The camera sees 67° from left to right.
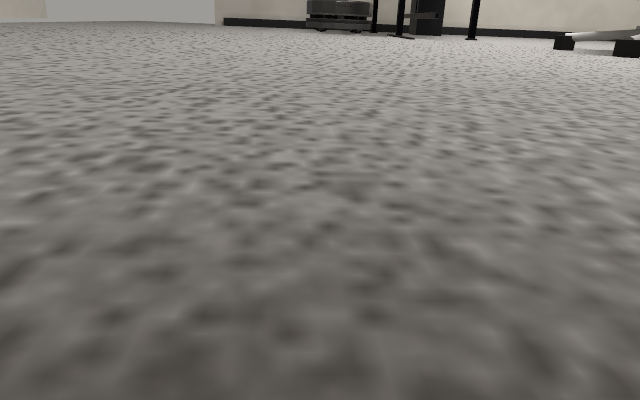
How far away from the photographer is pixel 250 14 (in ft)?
16.63

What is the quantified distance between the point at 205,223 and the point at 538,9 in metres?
5.92

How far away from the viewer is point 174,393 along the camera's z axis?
13.0 cm

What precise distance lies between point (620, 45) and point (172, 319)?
2342mm

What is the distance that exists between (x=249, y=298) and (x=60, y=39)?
5.826 ft

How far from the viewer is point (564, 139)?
453 millimetres

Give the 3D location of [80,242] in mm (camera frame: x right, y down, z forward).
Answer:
(-106, 19, 213)

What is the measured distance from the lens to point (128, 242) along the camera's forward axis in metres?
0.21

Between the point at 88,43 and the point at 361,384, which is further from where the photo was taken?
the point at 88,43

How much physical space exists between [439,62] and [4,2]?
453.5 centimetres

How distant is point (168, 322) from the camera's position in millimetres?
160

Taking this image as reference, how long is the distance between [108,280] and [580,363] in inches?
6.54

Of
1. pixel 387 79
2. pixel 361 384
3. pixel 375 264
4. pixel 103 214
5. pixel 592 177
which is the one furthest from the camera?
pixel 387 79

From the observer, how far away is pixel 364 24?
3956 mm

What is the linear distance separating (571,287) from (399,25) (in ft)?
11.63

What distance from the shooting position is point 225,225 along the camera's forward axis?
0.24 m

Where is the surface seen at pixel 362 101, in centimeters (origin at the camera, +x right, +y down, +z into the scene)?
(5.5, -12.7, 62.1)

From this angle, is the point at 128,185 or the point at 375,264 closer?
the point at 375,264

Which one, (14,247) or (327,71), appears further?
(327,71)

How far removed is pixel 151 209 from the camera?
0.25 metres

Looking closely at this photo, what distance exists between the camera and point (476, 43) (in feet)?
9.54

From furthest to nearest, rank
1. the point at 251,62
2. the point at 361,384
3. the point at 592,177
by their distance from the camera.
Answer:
the point at 251,62 → the point at 592,177 → the point at 361,384

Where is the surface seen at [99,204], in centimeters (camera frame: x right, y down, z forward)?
(-11.7, 0.2, 25.6)
